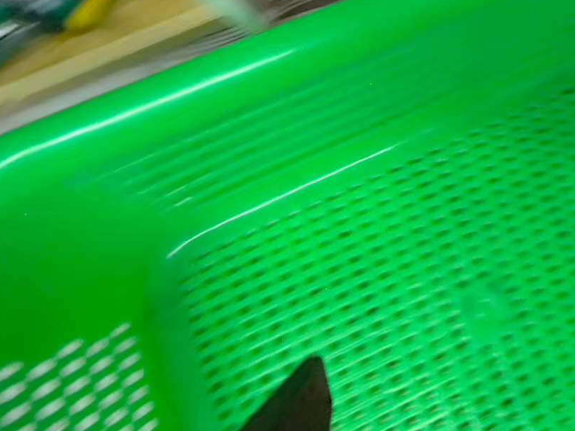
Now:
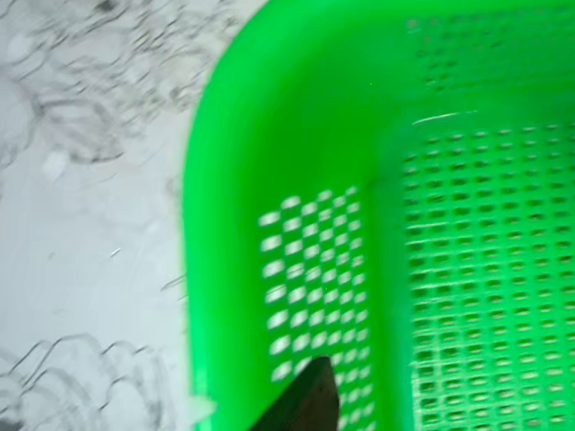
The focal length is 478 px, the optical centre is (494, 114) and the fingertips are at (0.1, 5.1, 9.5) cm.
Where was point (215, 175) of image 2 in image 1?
out of view
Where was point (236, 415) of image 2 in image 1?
out of view
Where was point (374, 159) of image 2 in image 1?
[147, 291]
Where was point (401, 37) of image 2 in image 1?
[84, 188]
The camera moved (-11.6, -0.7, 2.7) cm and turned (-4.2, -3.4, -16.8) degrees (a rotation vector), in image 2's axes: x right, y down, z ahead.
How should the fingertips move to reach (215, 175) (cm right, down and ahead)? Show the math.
Match in image 1: out of view, so can't triangulate
Estimated depth ≈ 13.9 cm
Right of the camera = (x − centre x) × depth ÷ focal length = (215 − 494) × 13.9 ÷ 478 = -8.1 cm
Down from the camera = (y − centre y) × depth ÷ focal length = (175 − 114) × 13.9 ÷ 478 = 1.8 cm
From the fingertips = (right, down, depth) − fingertips = (-8.1, 1.8, 13.9) − (0.1, 5.1, 9.5) = (-8.2, -3.3, 4.4) cm
Between the fingers? no
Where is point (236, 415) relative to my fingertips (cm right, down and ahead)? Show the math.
Match in image 1: out of view, so can't triangulate
Estimated depth ≈ 13.4 cm
Right of the camera ≈ -7.2 cm
Down from the camera ≈ 7.9 cm
From the fingertips = (right, down, depth) − fingertips = (-7.2, 7.9, 13.4) − (0.1, 5.1, 9.5) = (-7.3, 2.8, 3.9) cm
Between the fingers? no
